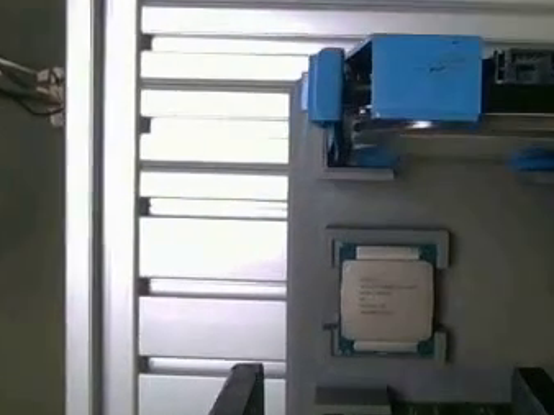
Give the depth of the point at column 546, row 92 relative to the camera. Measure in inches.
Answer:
6.0 in.
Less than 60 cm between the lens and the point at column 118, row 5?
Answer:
Yep
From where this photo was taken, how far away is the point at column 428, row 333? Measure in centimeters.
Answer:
It's 29.4 cm away.
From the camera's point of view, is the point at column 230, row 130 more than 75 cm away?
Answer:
Nope
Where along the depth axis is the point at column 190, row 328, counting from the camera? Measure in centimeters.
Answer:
Estimated at 32.7 cm.
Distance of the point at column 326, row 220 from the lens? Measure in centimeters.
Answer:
30.9 cm or so.
